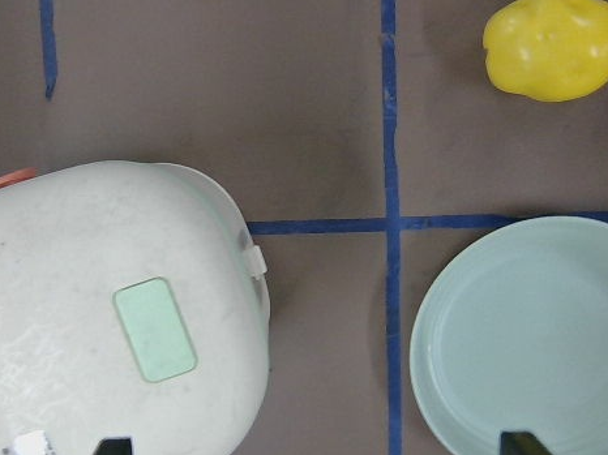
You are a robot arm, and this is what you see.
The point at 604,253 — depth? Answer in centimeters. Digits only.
43.7

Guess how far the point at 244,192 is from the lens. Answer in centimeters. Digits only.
44.2

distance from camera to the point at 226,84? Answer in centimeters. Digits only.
43.3

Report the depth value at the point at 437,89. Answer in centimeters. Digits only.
43.5

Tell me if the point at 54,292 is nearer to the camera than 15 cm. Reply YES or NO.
NO

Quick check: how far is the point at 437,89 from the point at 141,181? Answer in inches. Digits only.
9.8

